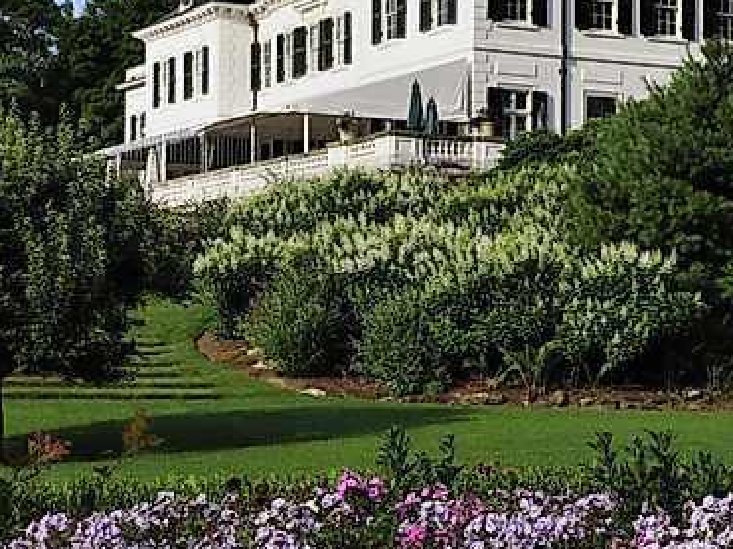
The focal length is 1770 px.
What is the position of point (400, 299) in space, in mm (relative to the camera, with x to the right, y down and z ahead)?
(411, 301, 21770)

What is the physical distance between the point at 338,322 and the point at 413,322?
5.15ft

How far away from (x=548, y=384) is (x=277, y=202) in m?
8.31

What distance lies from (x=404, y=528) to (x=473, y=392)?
44.4 feet

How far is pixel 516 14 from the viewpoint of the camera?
127 feet

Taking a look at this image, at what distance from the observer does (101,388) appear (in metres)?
20.7

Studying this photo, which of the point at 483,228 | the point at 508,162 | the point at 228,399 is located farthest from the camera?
the point at 508,162

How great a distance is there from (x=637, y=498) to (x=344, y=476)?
1.35m

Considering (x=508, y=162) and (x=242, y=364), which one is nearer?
(x=242, y=364)

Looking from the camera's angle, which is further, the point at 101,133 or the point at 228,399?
the point at 101,133

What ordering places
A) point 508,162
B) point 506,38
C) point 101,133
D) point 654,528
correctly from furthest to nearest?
1. point 101,133
2. point 506,38
3. point 508,162
4. point 654,528

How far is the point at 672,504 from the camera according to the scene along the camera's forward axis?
27.3 feet

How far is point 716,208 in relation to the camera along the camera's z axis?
72.4 feet

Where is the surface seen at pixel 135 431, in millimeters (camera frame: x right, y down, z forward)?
(-1117, 758, 8574)

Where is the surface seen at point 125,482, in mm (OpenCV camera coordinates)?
(-1385, 1196, 10207)

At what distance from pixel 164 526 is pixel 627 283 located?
1469 cm

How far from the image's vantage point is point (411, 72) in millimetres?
40087

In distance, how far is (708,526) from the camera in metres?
7.05

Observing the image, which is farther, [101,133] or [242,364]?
[101,133]

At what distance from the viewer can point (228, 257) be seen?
25.4 m

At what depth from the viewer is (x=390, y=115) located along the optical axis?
127ft

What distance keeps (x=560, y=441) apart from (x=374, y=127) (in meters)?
27.9

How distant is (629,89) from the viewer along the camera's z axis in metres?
39.8
